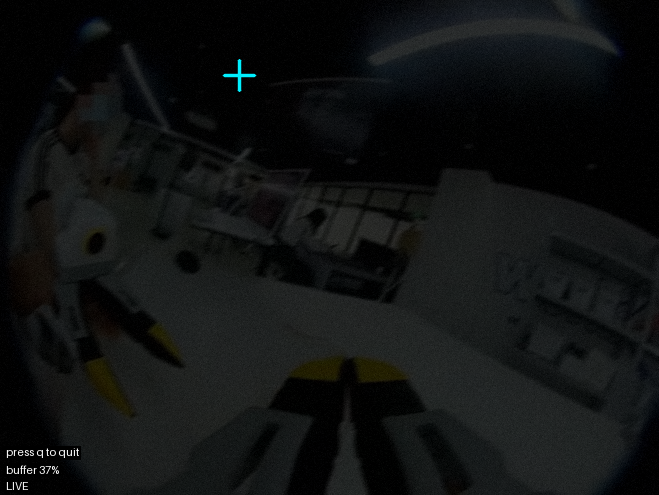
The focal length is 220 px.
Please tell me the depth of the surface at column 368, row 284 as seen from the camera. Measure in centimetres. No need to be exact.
268 cm
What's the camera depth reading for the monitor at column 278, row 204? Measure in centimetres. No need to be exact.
66 cm
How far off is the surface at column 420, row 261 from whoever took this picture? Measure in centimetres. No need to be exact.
278 cm
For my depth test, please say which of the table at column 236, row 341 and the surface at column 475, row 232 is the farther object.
the surface at column 475, row 232
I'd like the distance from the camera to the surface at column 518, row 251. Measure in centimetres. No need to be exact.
205 cm
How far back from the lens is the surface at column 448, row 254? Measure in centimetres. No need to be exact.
254 cm
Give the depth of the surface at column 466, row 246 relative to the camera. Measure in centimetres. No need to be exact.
239 cm
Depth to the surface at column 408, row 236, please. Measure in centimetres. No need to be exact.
271 cm
